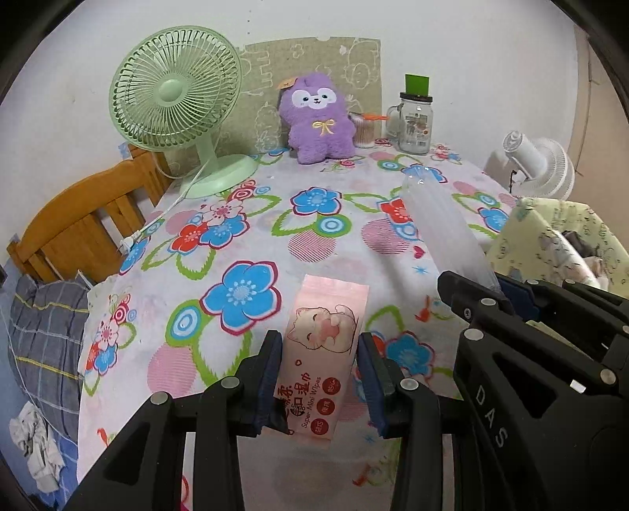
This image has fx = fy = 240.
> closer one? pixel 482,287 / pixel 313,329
pixel 482,287
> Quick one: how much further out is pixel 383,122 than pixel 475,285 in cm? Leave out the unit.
42.4
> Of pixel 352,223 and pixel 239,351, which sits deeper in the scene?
pixel 352,223
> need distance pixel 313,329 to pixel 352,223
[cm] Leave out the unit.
20.2
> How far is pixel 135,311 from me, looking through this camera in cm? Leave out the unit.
22.7
